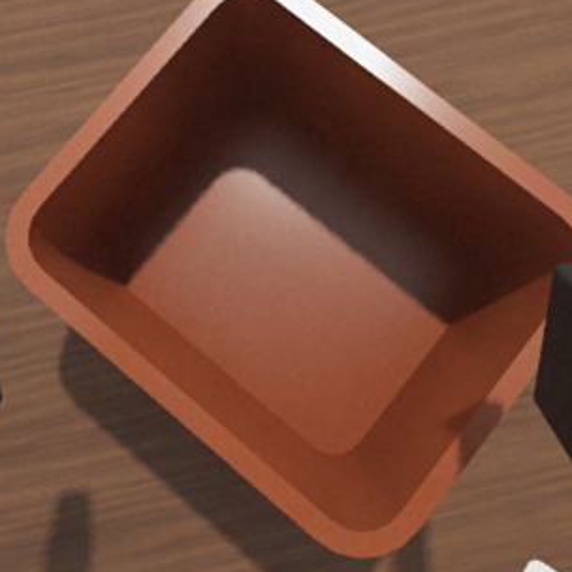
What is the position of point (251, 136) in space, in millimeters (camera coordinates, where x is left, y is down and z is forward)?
(13, -55, 236)

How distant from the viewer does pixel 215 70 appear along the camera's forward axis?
19.4cm

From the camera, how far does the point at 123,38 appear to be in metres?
0.239

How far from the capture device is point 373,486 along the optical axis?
185 mm

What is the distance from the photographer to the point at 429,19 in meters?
0.240

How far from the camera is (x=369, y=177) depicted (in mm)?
236

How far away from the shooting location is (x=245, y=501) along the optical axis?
23.5 cm

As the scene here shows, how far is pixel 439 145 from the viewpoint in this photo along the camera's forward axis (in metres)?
0.172

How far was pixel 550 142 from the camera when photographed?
0.240 metres

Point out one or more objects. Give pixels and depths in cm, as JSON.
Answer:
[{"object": "bin", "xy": [303, 258], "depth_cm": 23.5}]

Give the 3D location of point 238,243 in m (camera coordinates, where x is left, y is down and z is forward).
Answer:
(0.017, -0.016, 0.235)
